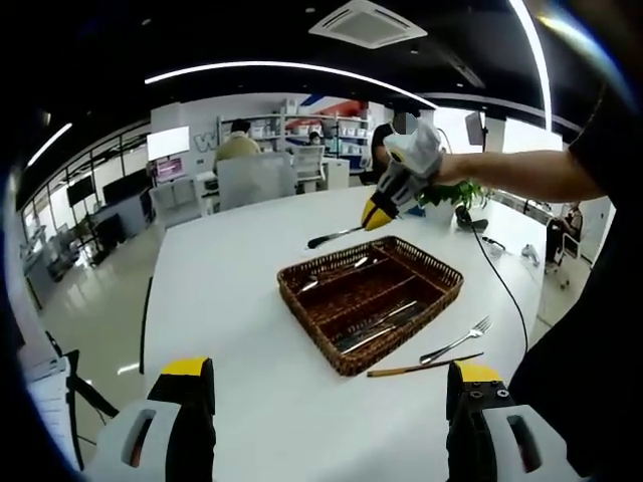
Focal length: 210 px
<question>Can you estimate how far the surface at (434,96) is from the surface at (240,96)?</question>
<answer>4463 millimeters</answer>
<question>Which is nearer in depth, the surface at (240,96) or the surface at (474,260)?</question>
<answer>The surface at (474,260)</answer>
<question>How far are the surface at (301,285) and the surface at (436,314) from each other?</question>
<answer>294 millimeters</answer>
<question>In terms of depth, which comes first from the camera: the surface at (263,127) or the surface at (436,314)?</question>
<answer>The surface at (436,314)</answer>
<question>Quick one: depth of the surface at (294,314)?</question>
<answer>393 millimeters</answer>
<question>How much distance separates the camera from the surface at (434,96)?</question>
<answer>3551 millimeters</answer>
<question>Work out how far the surface at (301,285) is from the camera's viewpoint.</question>
<answer>461 millimeters</answer>
<question>How far from the surface at (263,127) is the surface at (294,314)?</question>
<answer>4691 millimeters</answer>
